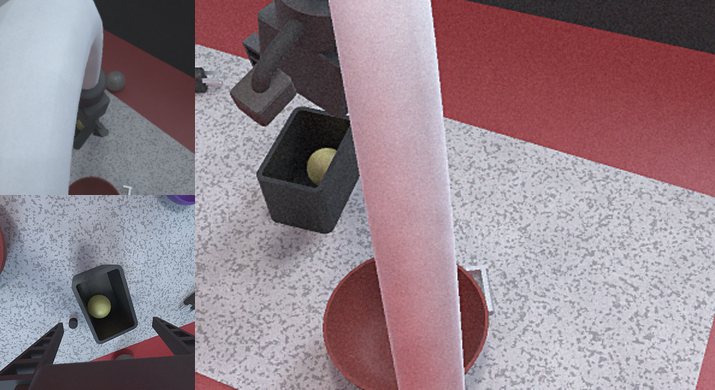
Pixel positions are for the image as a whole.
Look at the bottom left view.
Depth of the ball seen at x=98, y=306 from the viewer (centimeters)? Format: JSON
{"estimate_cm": 17.1}

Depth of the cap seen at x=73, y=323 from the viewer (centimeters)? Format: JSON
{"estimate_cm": 20.0}

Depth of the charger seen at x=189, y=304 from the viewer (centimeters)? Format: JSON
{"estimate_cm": 23.9}

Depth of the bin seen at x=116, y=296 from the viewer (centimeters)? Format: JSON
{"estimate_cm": 19.8}

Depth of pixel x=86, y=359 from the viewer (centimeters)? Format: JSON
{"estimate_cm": 24.0}

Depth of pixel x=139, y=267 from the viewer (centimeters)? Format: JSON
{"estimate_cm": 21.3}

